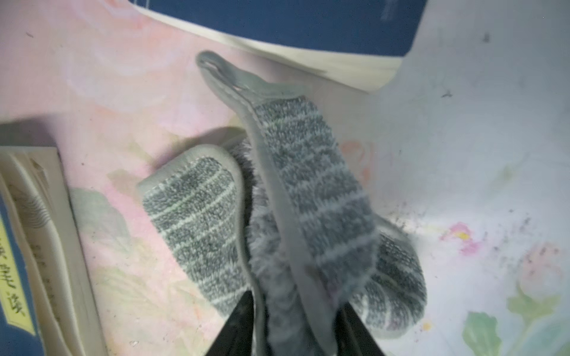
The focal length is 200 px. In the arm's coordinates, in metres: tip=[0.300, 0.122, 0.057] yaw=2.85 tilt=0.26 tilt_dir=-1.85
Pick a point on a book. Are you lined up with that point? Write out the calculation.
Book: at (345, 40)
Where the gripper would land: (285, 294)
Error right in the image ≈ 0.025 m
Error up in the image ≈ 0.107 m
Image right, in the arm's axes = (cos(yaw), sin(yaw)) = (cos(2.85), sin(2.85)) = (-0.958, 0.287)
Image up, in the arm's axes = (-sin(yaw), cos(yaw)) = (-0.287, -0.958)
Move = error right * image right + error up * image up = 0.025 * (-0.958, 0.287) + 0.107 * (-0.287, -0.958) = (-0.055, -0.095) m
New position = tip + move = (0.300, 0.122) + (-0.055, -0.095) = (0.245, 0.027) m
Distance to move = sqrt((-0.055)^2 + (-0.095)^2) = 0.110 m
Lined up (within 0.02 m)? 0.110 >= 0.02, so no
